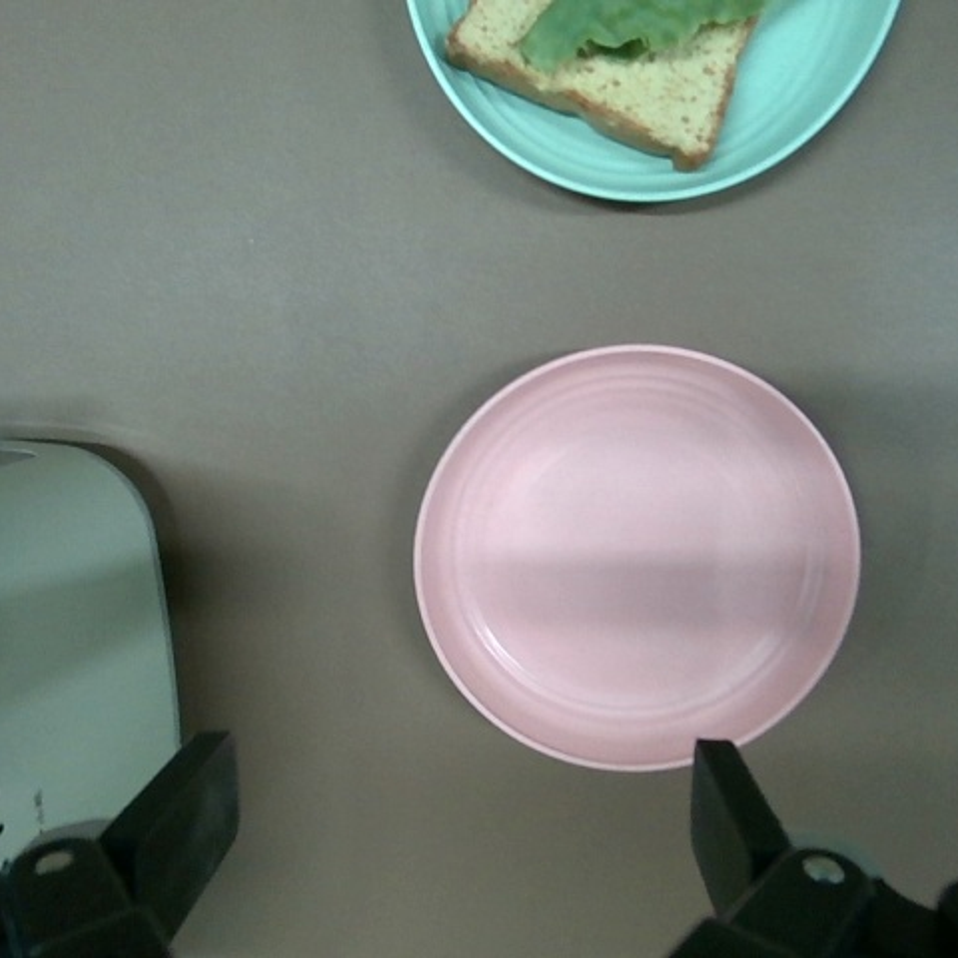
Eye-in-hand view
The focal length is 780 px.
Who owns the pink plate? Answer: Can't tell from the photo
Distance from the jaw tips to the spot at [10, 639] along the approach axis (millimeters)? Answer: 99 mm.
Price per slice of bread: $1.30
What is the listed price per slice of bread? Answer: $1.30
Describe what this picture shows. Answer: Two dark gripper fingers reach over a grey-brown surface with an empty pink plate, a turquoise plate holding bread topped with something leafy and green, and part of a pale green rounded object on the left.
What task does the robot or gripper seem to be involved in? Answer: Probably preparing food
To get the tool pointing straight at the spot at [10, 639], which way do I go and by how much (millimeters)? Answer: 163 mm to the left, then 2 mm up.
